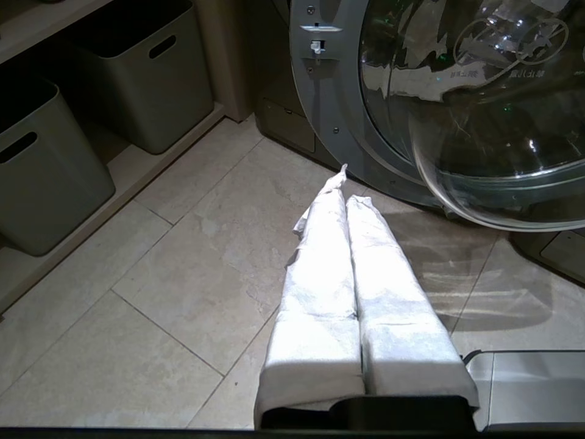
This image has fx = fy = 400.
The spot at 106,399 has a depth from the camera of 81.7 centimeters.
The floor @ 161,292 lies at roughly 93.4 centimeters from the camera.
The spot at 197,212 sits 104.9 centimeters from the camera.
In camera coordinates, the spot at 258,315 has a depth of 88.6 centimeters.
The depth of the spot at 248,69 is 105.5 centimeters.
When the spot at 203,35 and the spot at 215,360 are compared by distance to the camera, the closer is the spot at 215,360.
